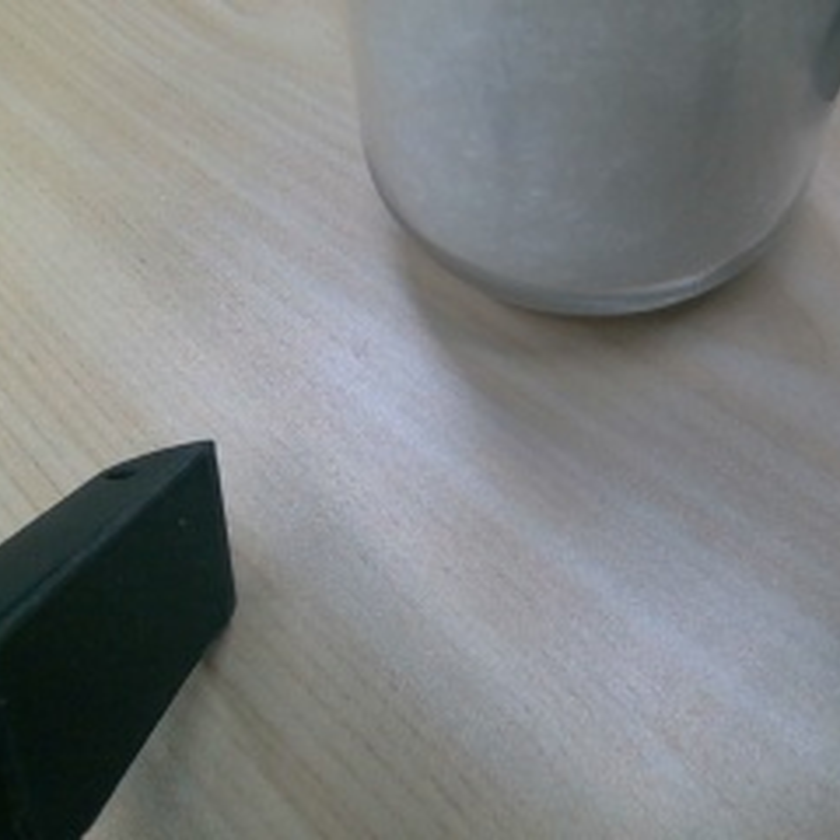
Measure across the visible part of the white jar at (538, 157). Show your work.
Physical span: about 8.0 cm
Endpoints: (365, 157), (817, 157)
Span in the image = 817 - 365 = 452 px
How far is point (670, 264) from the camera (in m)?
0.133
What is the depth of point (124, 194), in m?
0.166
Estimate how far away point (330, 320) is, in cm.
15.1
